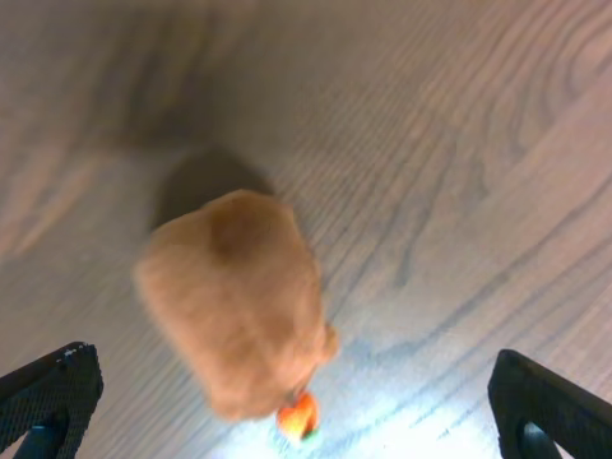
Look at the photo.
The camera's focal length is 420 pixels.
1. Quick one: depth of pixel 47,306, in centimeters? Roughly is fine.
24 cm
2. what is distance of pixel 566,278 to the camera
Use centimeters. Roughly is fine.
27 cm
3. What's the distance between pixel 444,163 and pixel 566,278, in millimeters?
107 mm
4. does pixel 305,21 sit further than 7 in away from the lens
yes
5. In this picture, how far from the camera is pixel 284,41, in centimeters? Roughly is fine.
25 cm
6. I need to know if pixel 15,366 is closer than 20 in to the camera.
yes
